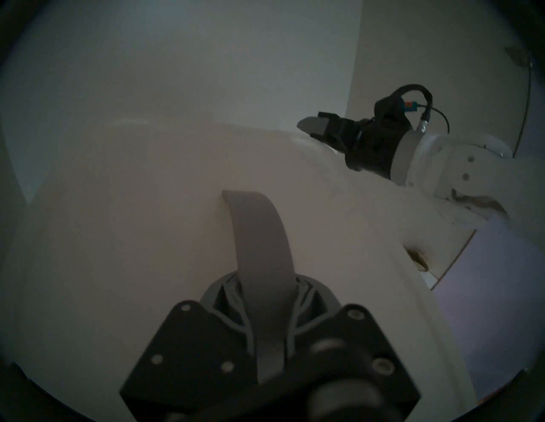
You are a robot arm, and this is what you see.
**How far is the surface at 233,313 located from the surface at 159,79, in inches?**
about 19.8 in

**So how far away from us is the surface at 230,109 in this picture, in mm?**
about 514 mm

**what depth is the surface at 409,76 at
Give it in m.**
about 0.482 m

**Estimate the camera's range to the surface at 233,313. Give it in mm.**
about 84 mm

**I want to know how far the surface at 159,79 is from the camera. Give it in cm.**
about 39.8 cm

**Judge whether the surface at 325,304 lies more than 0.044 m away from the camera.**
yes

